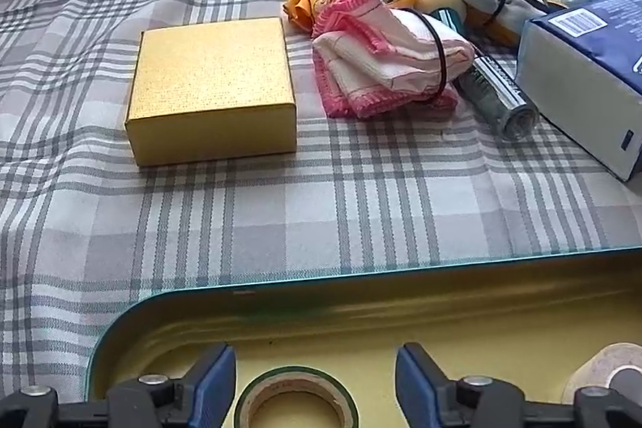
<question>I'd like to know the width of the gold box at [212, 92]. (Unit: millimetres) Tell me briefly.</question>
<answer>The gold box at [212, 92]: about 85 millimetres.</answer>
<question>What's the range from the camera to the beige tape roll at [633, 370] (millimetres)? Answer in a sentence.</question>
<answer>The beige tape roll at [633, 370] sits about 207 millimetres away.</answer>
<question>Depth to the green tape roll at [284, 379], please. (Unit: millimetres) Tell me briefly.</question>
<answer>About 212 millimetres from the camera.</answer>
